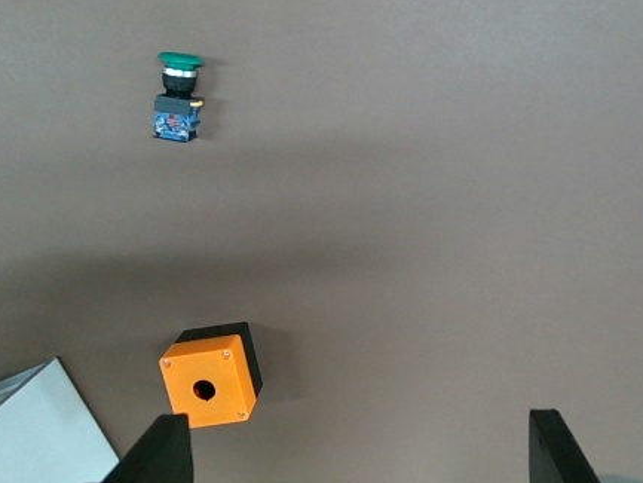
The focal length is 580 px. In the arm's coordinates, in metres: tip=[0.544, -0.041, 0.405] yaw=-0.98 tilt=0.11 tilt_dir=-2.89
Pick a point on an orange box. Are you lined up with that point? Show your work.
Orange box: pixel (208, 366)
Where the gripper would land: (398, 181)
Gap right in the picture ≈ -0.182 m
Gap up in the picture ≈ -0.165 m
Picture right, in the arm's axes = (cos(yaw), sin(yaw)) = (cos(-0.98), sin(-0.98)) = (0.557, -0.830)
Picture up, in the arm's axes = (-sin(yaw), cos(yaw)) = (0.830, 0.557)
Move = gap right * picture right + gap up * picture up = -0.182 * (0.557, -0.830) + (-0.165) * (0.830, 0.557) = (-0.238, 0.059) m
New position = tip + move = (0.544, -0.041) + (-0.238, 0.059) = (0.306, 0.018) m
Distance to move = sqrt((-0.238)^2 + 0.059^2) = 0.245 m
Lined up (within 0.02 m)? 0.245 >= 0.02, so no
